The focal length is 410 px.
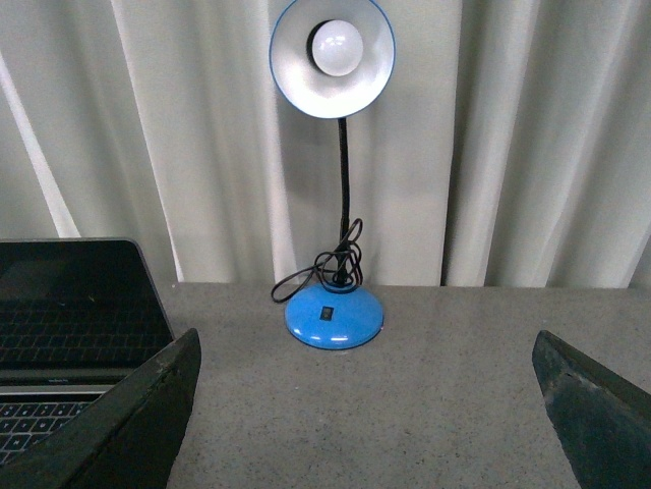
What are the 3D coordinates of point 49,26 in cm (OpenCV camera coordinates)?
(-33.3, -26.8, 48.4)

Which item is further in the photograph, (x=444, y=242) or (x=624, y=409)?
(x=444, y=242)

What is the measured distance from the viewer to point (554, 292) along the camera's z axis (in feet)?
2.062

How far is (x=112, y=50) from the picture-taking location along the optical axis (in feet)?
1.705

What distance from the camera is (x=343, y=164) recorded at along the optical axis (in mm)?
502

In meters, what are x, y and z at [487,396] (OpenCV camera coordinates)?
(0.182, 0.166, 0.454)

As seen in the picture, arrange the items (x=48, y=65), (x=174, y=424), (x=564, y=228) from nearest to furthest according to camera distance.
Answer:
(x=174, y=424), (x=48, y=65), (x=564, y=228)

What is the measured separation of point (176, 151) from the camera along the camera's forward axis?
0.542m

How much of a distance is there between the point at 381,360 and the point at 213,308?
0.260m

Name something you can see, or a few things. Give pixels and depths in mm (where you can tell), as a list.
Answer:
- laptop [70, 316]
- blue desk lamp [334, 314]: 541 mm

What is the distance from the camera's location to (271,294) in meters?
0.612

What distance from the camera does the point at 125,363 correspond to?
0.446 metres

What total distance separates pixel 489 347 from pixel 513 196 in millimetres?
230

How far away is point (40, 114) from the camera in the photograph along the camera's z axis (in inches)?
20.20

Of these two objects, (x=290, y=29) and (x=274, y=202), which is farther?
(x=274, y=202)

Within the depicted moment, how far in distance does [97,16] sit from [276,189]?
1.007ft

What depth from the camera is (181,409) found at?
8.9 centimetres

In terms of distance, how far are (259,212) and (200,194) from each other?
0.097 metres
